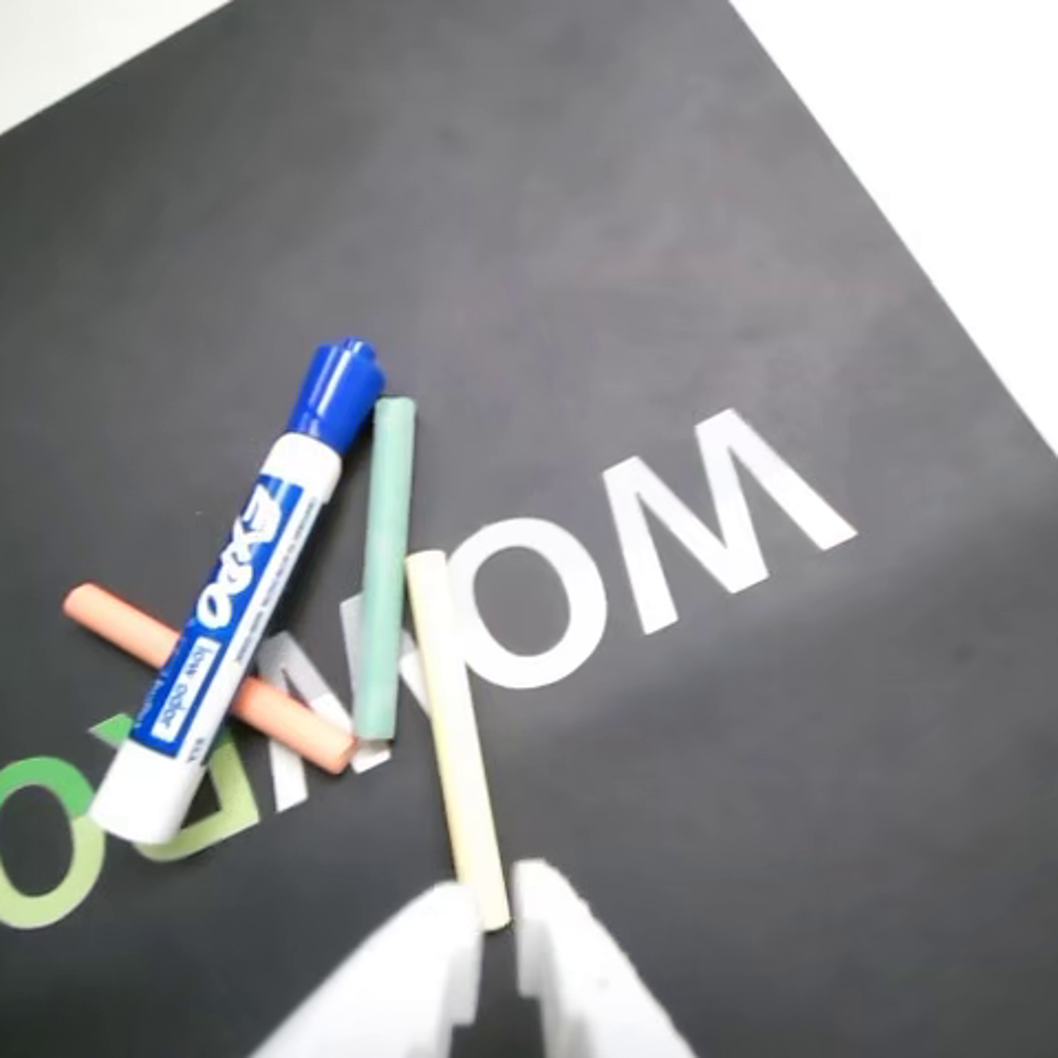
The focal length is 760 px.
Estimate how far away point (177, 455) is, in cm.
20.0
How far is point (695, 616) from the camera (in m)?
0.17
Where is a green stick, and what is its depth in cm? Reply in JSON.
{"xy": [386, 563], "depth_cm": 17.7}
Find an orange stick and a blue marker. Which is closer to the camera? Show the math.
Orange stick: pixel (113, 624), depth ≈ 18.7 cm
Blue marker: pixel (239, 591), depth ≈ 16.6 cm
Depths: 16.6 < 18.7
Closer: blue marker
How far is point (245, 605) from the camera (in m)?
0.17
